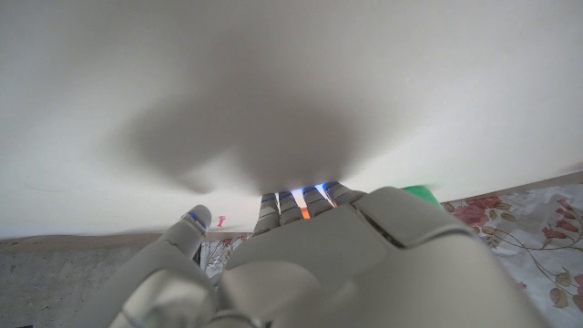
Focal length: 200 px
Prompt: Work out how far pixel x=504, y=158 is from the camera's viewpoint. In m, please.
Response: 0.166 m from the camera.

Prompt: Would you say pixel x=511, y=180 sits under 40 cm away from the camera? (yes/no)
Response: Yes

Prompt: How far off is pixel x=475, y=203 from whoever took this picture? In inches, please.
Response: 18.1 in, roughly.

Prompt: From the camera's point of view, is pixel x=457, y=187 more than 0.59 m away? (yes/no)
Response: No

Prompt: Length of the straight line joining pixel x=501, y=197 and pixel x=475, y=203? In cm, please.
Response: The distance is about 4.6 cm.

